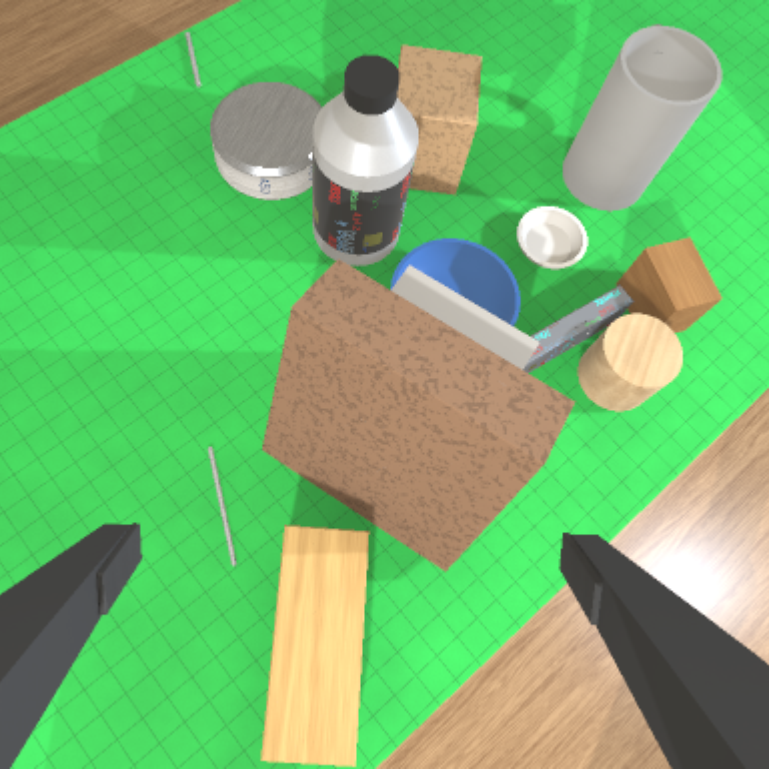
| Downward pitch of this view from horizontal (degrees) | 68° |
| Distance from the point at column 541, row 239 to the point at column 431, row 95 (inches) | 5.2 inches |
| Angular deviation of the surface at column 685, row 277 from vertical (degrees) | 90° |
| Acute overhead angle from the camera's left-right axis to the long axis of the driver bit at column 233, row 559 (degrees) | 74° |
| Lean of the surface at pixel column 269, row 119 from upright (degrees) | 90° |
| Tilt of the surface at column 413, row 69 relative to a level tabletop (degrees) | 0° |
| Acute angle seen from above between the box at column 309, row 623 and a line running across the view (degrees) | 87° |
